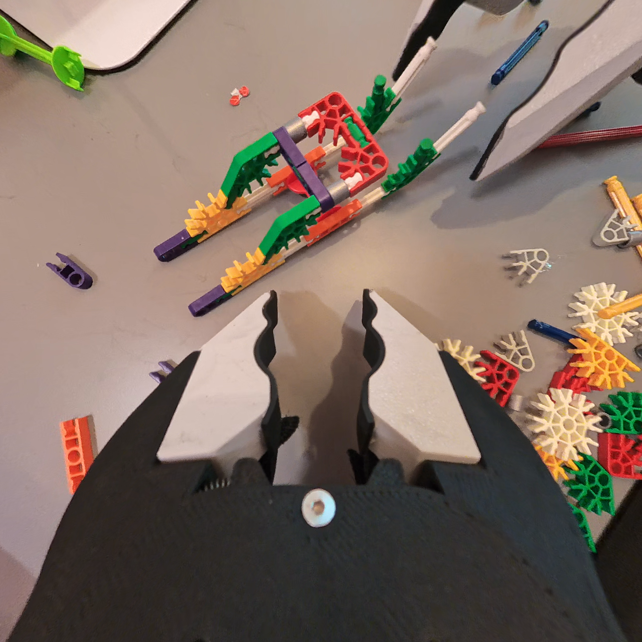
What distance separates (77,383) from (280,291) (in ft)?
0.41

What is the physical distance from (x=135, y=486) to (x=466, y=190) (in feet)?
0.69

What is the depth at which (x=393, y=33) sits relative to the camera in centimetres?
18.1

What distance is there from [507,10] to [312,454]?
266 millimetres

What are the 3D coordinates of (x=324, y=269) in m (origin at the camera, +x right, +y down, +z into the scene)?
(0.002, -0.032, 0.164)

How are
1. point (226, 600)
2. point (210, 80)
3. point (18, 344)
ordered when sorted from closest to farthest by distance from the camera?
1. point (226, 600)
2. point (18, 344)
3. point (210, 80)

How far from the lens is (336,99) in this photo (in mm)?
133

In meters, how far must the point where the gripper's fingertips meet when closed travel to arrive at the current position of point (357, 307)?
0.03

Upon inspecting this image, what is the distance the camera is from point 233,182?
0.439 feet

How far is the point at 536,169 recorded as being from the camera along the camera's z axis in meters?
0.17

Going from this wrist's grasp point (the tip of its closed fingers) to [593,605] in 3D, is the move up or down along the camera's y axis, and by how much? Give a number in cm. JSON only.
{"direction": "down", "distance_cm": 5.9}

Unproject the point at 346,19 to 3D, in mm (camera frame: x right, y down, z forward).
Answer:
(17, -202, 181)

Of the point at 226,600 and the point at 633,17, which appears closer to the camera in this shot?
the point at 226,600

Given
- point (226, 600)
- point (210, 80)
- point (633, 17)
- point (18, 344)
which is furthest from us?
point (210, 80)

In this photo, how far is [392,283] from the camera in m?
0.17

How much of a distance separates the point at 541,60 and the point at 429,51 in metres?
0.12

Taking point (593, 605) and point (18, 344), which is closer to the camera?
point (593, 605)

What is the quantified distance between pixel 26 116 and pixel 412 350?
0.26 metres

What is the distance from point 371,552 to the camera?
44 millimetres

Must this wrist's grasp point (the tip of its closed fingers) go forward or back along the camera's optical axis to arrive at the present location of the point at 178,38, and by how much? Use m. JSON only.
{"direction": "forward", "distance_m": 0.024}

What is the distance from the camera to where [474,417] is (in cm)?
7.0

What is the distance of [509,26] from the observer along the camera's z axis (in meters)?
0.18

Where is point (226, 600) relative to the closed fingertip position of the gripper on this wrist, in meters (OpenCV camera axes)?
(-0.014, 0.056, -0.112)

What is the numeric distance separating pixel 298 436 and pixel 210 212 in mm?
134

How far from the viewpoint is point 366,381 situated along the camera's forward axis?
3.17 inches

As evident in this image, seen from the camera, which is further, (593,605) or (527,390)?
(527,390)

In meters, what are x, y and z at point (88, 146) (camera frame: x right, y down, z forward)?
(-0.143, -0.107, 0.166)
